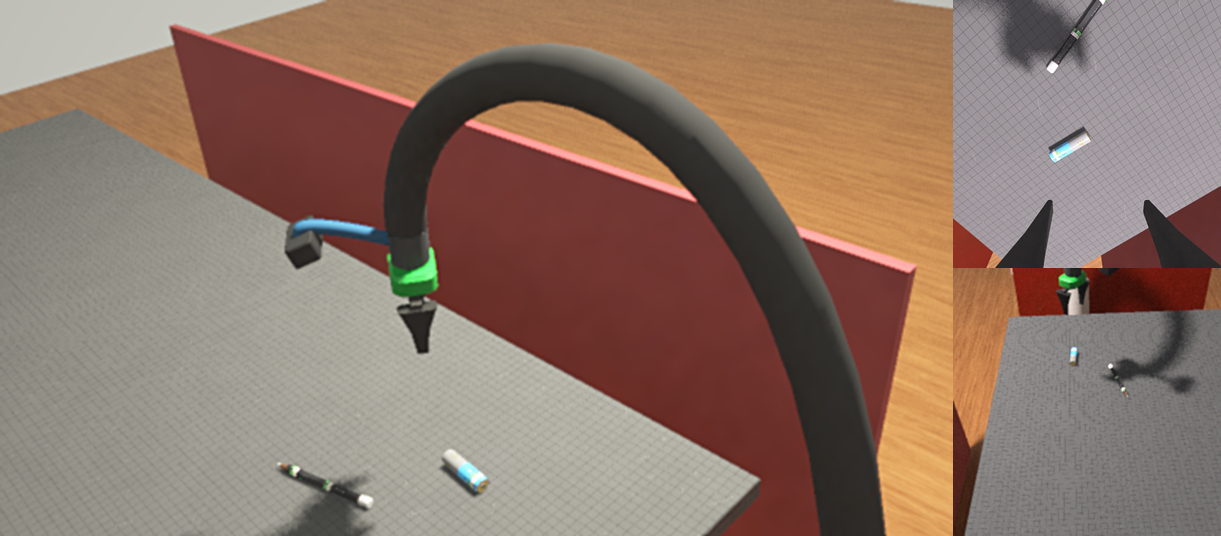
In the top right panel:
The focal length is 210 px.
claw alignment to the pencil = 2cm left; 13cm up
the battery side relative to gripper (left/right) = left
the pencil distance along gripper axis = 18cm
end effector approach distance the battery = 17cm
